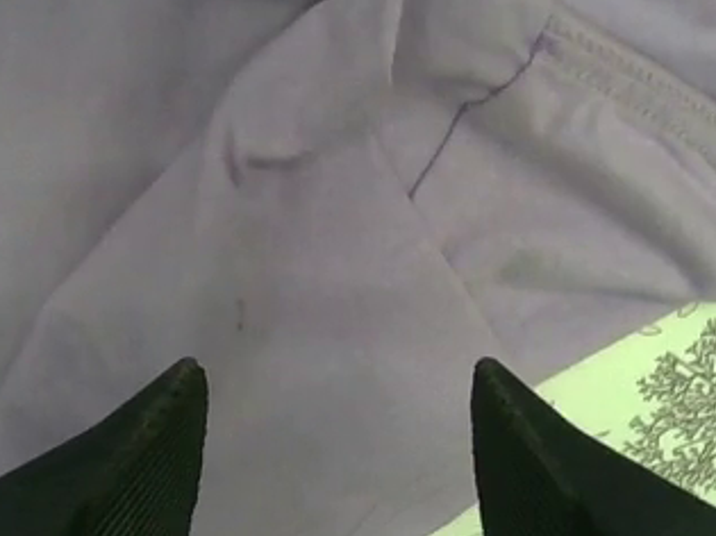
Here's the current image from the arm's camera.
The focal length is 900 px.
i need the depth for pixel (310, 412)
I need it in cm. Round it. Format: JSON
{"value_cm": 21}
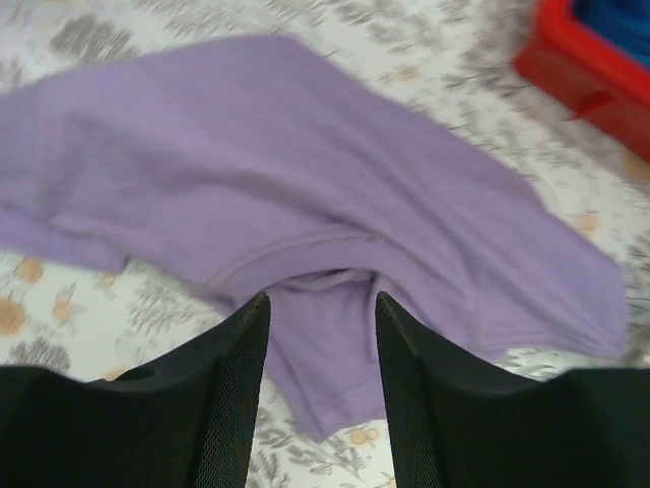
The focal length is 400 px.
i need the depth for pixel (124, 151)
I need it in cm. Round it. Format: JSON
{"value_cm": 24}
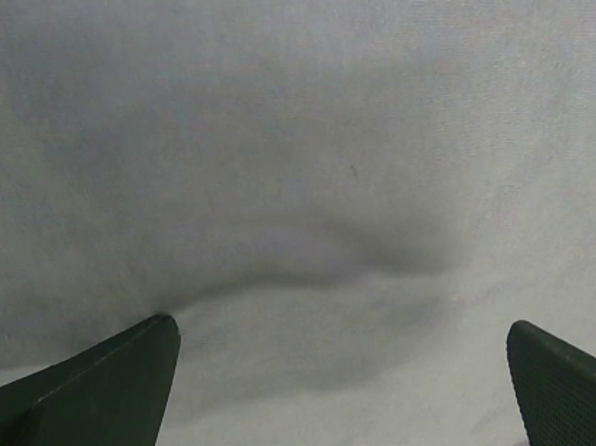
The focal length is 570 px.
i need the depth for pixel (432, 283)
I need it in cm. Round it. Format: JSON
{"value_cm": 16}
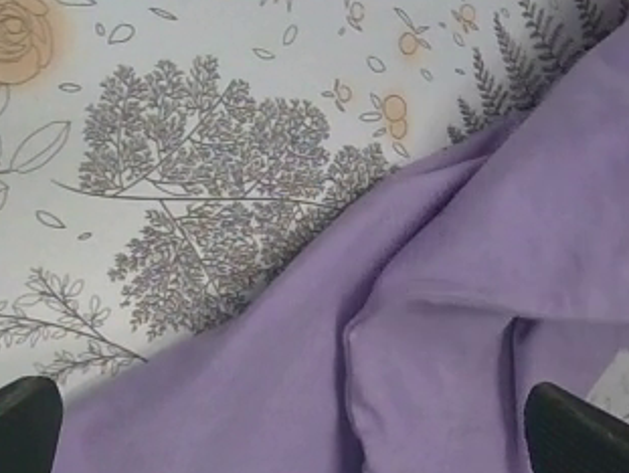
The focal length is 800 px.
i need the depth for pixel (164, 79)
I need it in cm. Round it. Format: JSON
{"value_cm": 24}
